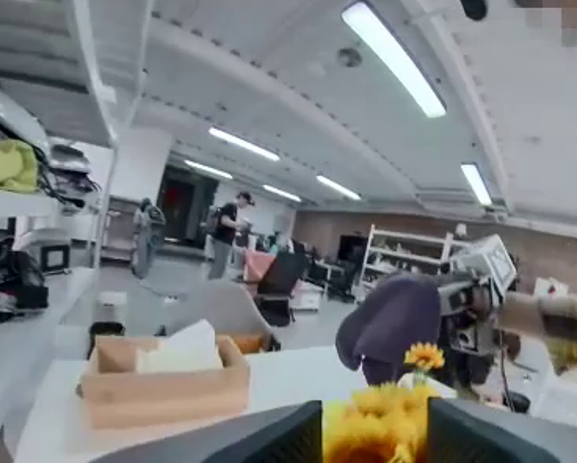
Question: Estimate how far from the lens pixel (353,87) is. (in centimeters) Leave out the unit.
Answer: 255.8

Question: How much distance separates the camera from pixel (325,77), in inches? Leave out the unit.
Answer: 101.8

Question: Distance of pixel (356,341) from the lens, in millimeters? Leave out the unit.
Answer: 254

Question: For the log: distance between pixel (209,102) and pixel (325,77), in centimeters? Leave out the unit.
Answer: 211.2

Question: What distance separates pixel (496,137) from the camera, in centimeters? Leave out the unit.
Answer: 209.7

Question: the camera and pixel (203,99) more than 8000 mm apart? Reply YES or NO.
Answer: NO

